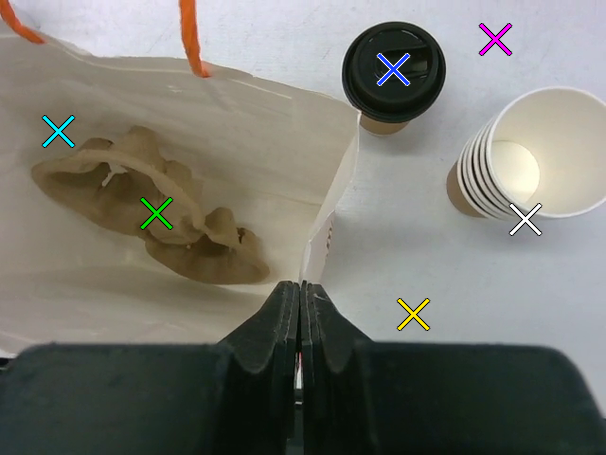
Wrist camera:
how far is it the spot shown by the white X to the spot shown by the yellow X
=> 16.4 centimeters
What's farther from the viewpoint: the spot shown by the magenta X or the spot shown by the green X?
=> the spot shown by the magenta X
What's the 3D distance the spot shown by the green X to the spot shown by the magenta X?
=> 39.4 centimeters
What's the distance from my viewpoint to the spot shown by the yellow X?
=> 39.2 centimeters
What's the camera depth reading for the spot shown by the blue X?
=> 31.2 centimeters
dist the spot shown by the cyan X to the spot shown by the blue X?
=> 25.3 centimeters
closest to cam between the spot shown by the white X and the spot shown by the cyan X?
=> the spot shown by the cyan X
